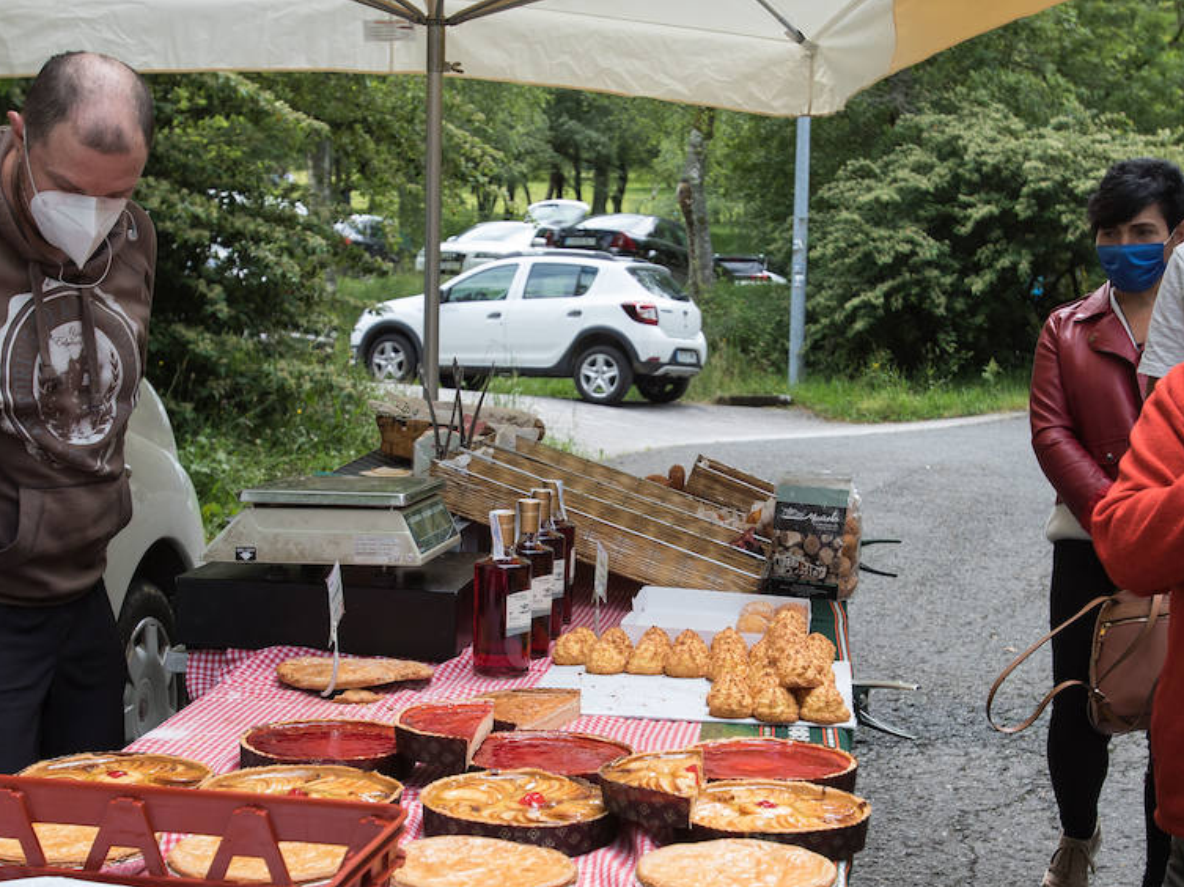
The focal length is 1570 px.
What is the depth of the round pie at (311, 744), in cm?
280.3
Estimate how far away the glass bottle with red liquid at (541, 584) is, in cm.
359.2
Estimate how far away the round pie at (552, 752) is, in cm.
282.2
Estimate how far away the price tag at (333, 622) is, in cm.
326.2
